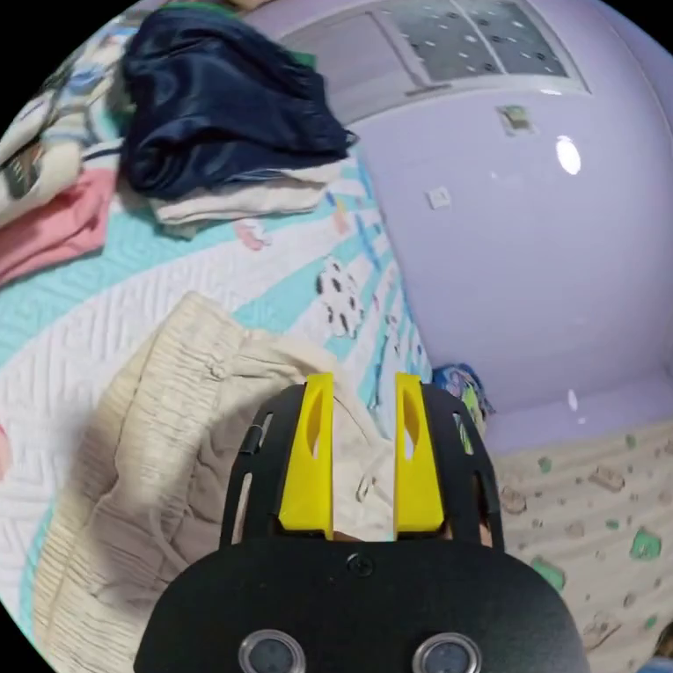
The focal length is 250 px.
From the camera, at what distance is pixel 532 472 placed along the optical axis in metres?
1.029

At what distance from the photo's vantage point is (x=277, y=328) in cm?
32.7

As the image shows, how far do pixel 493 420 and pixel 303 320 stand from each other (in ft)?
6.030

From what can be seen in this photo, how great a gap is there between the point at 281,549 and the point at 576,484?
1.749 metres

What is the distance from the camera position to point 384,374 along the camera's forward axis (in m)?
0.633

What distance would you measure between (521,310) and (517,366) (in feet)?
1.377

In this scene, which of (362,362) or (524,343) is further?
(524,343)

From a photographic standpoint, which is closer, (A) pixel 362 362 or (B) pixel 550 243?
(A) pixel 362 362

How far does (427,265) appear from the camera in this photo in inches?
50.21

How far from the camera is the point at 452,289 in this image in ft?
4.252

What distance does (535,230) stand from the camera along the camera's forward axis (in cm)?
99.5

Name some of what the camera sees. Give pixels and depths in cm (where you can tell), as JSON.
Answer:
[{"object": "beige pants", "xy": [163, 473]}, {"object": "pink garment", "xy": [40, 236]}, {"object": "lilac wall", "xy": [541, 280], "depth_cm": 110.0}, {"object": "navy garment", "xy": [215, 113]}]

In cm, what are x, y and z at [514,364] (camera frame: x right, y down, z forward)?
(120.1, 15.6, 138.9)

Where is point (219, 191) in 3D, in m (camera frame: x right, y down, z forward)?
(-0.123, -0.152, 0.221)

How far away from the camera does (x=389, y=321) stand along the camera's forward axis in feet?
2.875

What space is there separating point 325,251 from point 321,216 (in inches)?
3.66

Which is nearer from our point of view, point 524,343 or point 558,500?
point 558,500

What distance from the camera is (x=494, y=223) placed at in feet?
3.476
